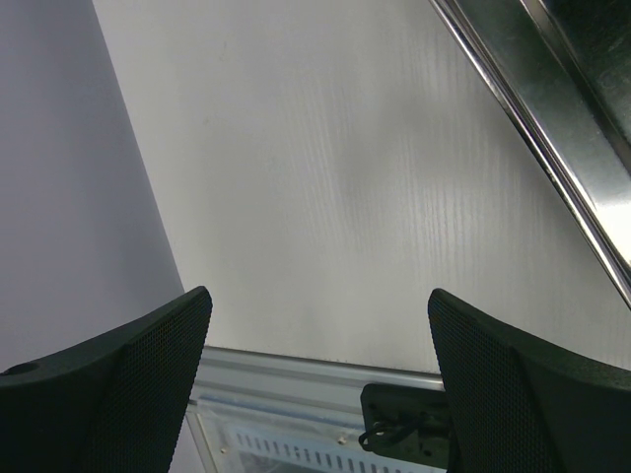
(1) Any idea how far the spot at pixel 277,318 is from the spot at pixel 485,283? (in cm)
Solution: 17
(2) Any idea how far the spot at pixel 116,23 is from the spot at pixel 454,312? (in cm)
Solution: 30
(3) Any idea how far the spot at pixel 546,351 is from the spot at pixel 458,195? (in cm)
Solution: 16
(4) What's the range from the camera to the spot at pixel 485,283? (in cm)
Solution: 24
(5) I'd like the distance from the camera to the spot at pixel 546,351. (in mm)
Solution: 84
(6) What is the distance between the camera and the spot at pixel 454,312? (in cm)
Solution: 12
